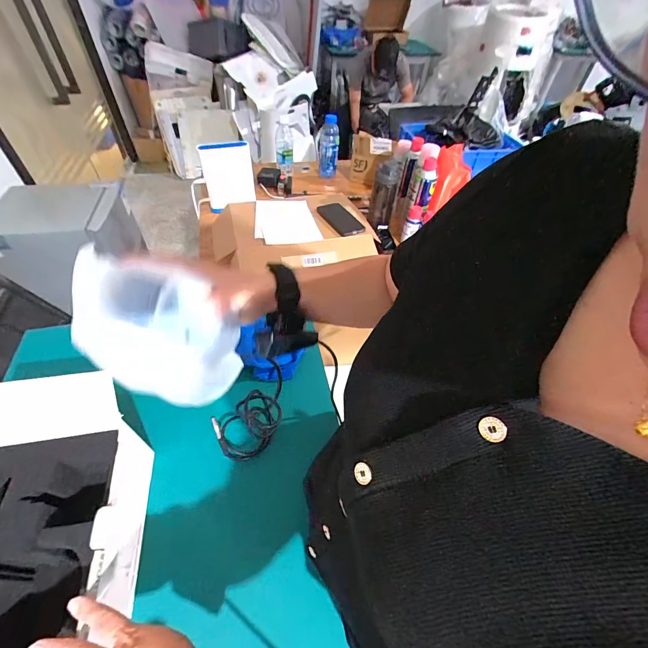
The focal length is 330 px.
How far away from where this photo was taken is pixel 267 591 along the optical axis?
435 millimetres

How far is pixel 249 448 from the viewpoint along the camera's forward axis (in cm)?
55.9

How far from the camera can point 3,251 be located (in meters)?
0.984

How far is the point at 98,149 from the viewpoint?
194.3cm

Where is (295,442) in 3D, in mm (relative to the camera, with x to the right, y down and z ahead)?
(-50, 211, 584)

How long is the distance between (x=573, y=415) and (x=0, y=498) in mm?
599

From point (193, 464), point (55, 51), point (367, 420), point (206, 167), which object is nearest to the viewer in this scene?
point (367, 420)

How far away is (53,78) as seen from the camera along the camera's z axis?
152.9cm

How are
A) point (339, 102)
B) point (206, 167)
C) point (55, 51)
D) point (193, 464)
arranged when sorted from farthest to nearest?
point (339, 102), point (55, 51), point (206, 167), point (193, 464)

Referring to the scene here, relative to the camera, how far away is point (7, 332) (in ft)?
2.896

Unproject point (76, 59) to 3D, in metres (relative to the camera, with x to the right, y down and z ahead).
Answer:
(-1.221, -1.302, 1.619)

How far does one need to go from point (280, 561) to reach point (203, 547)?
0.113 metres

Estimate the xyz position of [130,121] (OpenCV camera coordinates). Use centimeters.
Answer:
(-115.6, -121.2, 196.3)

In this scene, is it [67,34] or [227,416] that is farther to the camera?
[67,34]

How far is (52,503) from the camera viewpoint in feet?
1.375

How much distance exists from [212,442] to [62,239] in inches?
33.97

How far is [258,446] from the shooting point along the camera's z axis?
55.1 centimetres

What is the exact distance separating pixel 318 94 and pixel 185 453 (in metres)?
2.237

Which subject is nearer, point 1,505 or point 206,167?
point 1,505

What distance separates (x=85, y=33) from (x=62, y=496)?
2.358 meters

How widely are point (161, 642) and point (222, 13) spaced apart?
1991mm

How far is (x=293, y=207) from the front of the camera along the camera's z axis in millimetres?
1005

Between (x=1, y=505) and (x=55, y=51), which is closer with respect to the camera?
(x=1, y=505)
